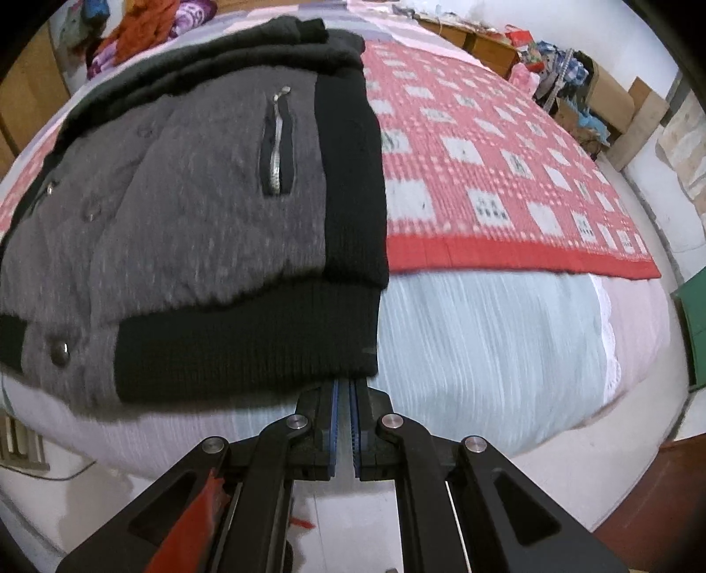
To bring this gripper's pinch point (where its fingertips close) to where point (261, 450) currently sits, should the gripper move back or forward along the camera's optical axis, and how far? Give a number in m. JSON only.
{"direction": "back", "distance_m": 0.067}

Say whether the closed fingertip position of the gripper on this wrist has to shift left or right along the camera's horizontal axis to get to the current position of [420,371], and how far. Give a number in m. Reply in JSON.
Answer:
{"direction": "right", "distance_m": 0.038}

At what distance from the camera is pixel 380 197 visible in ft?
0.55

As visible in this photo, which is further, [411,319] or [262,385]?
[411,319]

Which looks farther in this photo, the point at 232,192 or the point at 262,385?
the point at 232,192

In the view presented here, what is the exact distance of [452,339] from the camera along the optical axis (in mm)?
148

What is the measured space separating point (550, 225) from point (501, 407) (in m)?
0.19

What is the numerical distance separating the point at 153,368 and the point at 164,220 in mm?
88

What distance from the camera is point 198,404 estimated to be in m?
0.12

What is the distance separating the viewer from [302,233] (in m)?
0.14

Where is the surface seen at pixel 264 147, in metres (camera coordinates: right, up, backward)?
(-0.059, 0.105, -0.161)

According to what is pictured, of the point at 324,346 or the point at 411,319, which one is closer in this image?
the point at 324,346

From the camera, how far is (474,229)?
18.4 cm

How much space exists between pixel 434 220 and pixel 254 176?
0.417 ft

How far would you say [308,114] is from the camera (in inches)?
7.48

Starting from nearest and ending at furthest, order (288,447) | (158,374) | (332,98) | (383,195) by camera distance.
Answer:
(288,447) < (158,374) < (383,195) < (332,98)

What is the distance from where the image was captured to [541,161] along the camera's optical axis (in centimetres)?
25.7

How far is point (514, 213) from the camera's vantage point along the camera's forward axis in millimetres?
201

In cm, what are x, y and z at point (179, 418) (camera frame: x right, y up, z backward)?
(-9.0, -6.5, -11.1)

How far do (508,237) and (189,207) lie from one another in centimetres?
23.2

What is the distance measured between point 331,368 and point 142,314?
4.43 inches

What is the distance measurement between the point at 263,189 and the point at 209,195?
0.111 ft

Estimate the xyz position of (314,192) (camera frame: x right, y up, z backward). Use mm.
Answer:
(-21, 64, -154)

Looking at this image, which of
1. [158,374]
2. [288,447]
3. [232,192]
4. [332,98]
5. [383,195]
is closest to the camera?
[288,447]

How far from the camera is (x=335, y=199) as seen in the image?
0.510 feet

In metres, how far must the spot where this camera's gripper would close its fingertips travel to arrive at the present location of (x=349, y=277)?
0.05

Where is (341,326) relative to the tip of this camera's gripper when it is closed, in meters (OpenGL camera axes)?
(-0.005, 0.022, -0.002)
